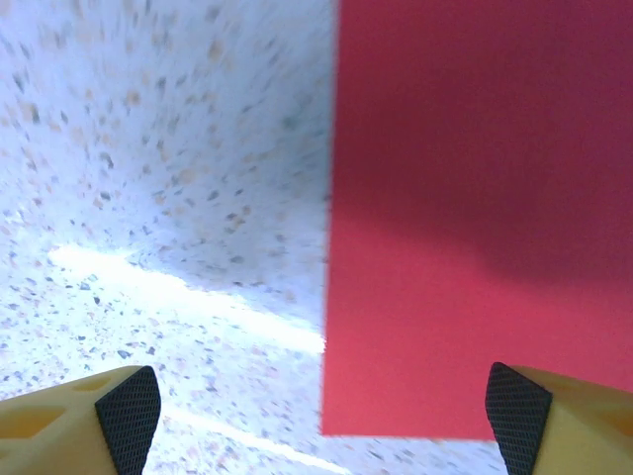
Query: Less than 18 centimeters between the lens and the surface at [173, 154]?
Result: Yes
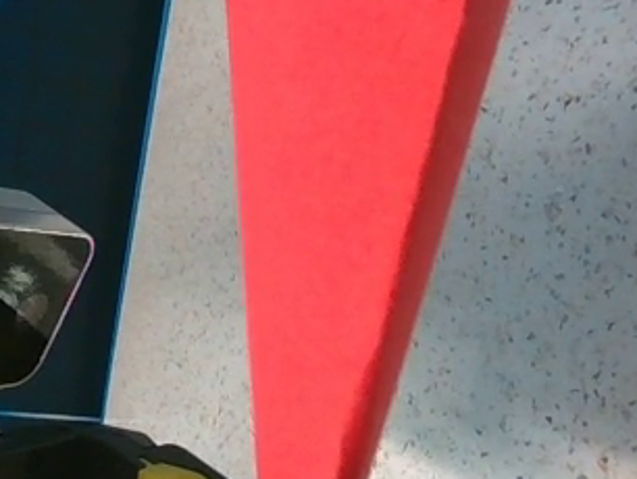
Query: Less than 50 centimeters between the lens and the surface at [606, 373]?
Result: Yes
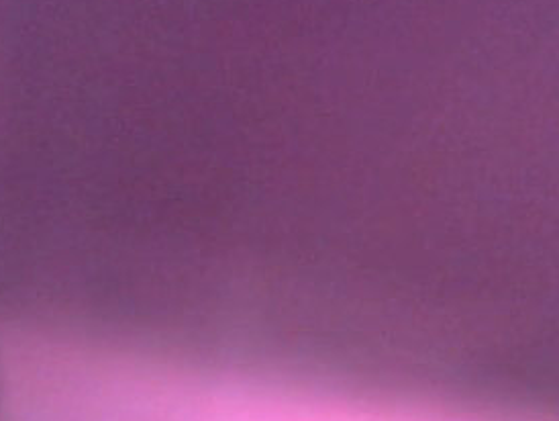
Query: Less than 20 centimeters between the lens and the surface at [345, 113]?
Result: Yes
